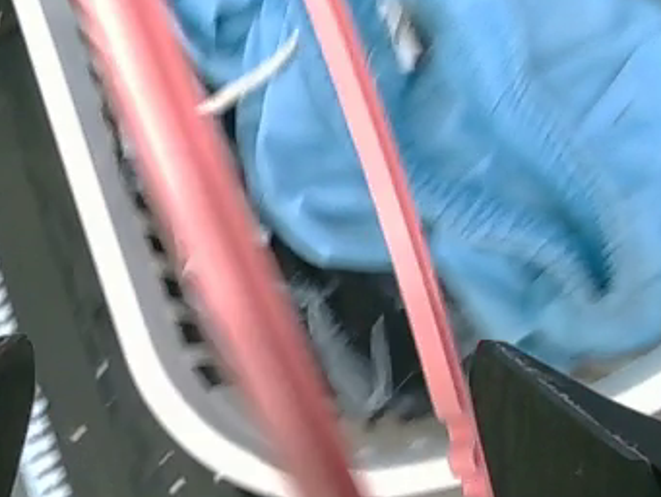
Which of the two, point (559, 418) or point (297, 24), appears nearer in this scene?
point (559, 418)

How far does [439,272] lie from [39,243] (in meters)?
0.274

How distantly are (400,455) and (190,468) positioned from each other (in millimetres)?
197

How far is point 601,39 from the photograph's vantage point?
350 millimetres

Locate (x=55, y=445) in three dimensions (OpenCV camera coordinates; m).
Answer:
(-0.173, 0.124, 0.461)

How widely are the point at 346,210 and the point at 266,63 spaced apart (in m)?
0.083

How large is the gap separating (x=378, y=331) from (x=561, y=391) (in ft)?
0.737

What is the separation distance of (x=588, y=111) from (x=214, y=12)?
0.591 ft

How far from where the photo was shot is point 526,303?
0.331 meters

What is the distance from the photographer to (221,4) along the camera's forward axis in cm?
37.1

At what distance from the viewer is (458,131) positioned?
354mm

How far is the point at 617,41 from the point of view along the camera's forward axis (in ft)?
1.139

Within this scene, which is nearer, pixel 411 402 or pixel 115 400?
pixel 411 402

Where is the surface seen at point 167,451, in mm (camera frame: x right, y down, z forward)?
(-100, 124, 455)

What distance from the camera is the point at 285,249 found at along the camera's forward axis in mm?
347

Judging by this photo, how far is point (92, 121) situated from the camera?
0.331 metres

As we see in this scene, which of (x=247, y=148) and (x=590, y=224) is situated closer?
(x=590, y=224)

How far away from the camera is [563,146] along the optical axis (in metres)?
0.294

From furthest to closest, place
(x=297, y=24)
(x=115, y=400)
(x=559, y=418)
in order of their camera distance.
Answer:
(x=115, y=400), (x=297, y=24), (x=559, y=418)

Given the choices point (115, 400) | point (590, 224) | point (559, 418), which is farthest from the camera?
point (115, 400)

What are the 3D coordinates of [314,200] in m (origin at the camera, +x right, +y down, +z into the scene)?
(-0.007, -0.021, 0.334)

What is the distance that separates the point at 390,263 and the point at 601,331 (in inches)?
3.56

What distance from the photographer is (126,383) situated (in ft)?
1.518
